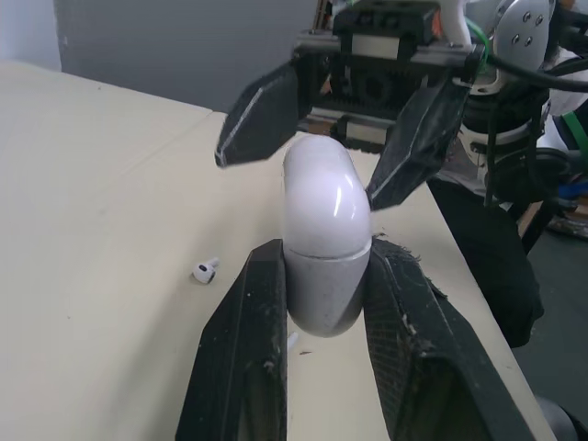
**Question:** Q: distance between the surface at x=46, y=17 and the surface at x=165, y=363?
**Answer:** Approximately 80.5 cm.

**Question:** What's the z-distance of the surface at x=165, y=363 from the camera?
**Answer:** Approximately 20.9 cm.

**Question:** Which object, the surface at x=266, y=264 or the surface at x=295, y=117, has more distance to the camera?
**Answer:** The surface at x=295, y=117.

